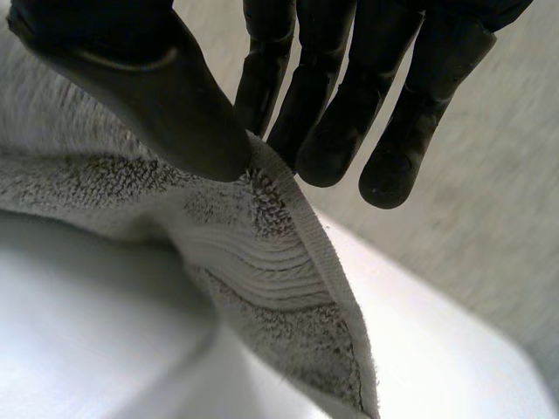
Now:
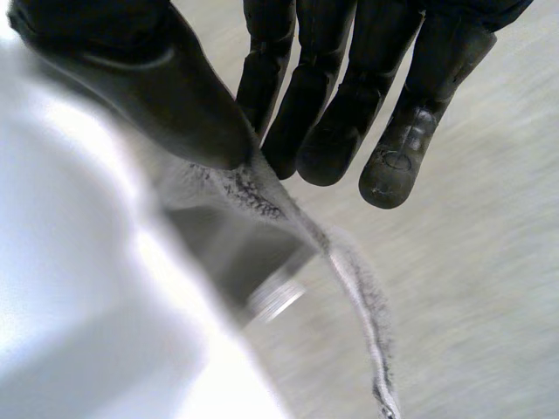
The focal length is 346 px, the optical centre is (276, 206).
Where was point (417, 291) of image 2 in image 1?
[518, 130]
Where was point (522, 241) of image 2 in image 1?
out of view
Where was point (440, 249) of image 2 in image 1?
[525, 78]
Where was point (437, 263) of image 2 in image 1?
[527, 93]
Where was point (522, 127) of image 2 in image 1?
out of view
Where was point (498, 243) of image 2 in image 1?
out of view
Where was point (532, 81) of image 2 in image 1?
out of view
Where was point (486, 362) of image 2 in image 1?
out of view
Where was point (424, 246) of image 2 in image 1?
[507, 84]
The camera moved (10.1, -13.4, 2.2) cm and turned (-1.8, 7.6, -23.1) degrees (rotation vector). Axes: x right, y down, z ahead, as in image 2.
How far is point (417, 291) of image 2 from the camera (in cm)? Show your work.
Same point in image 1: (518, 130)
Lens distortion: small
Without the rotation = (518, 130) rotated by (1.8, -7.6, 23.1) degrees = (468, 210)
Shift in y = 210 − 291 = -81 px
Pixels from centre = 210 − 206 = 4 px
Depth = (focal length × move down − pixels from centre × move ahead) / shift = (346 × (-13.4) − 4 × 2.2) / (-81) = (-4636.4 − 8.8) / (-81) = -4645.2 / (-81) = 57.3 cm
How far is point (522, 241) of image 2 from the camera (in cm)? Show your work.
Same point in image 1: out of view, so can't triangulate
Depth ≈ 52.4 cm
